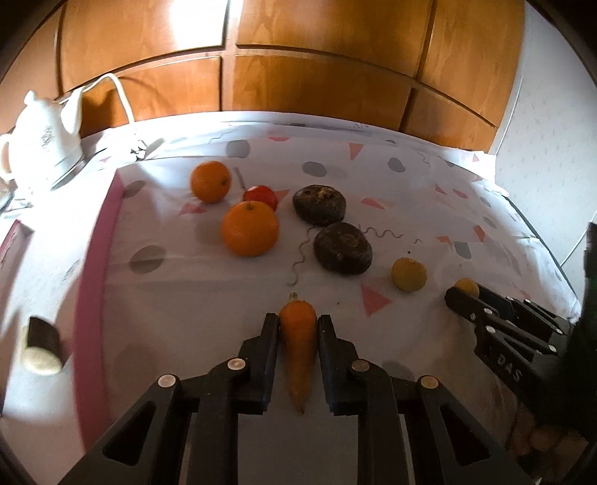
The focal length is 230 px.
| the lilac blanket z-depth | no lilac blanket in this image |
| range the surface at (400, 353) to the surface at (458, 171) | 397mm |
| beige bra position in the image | not in the image |
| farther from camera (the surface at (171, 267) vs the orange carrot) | the surface at (171, 267) |
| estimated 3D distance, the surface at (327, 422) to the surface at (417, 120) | 583mm |
